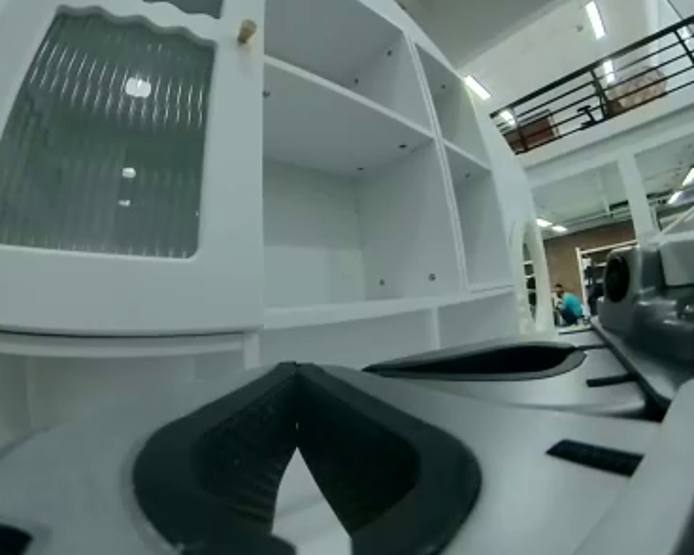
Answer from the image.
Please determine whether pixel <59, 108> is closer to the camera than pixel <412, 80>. Yes.
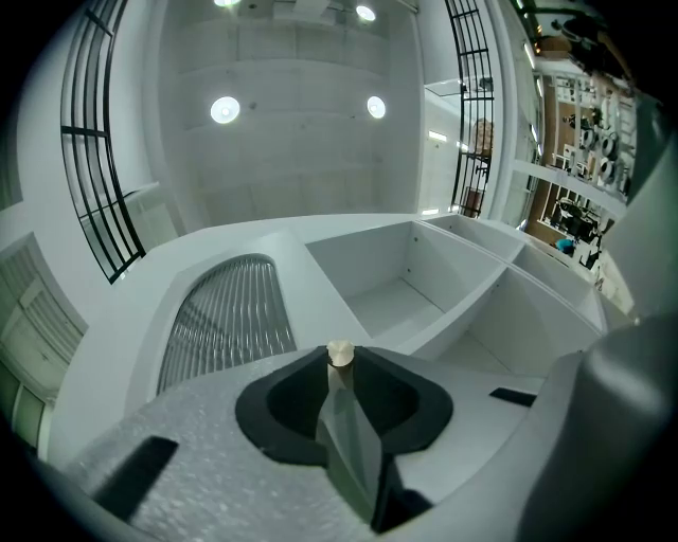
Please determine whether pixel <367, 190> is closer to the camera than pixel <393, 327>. No.
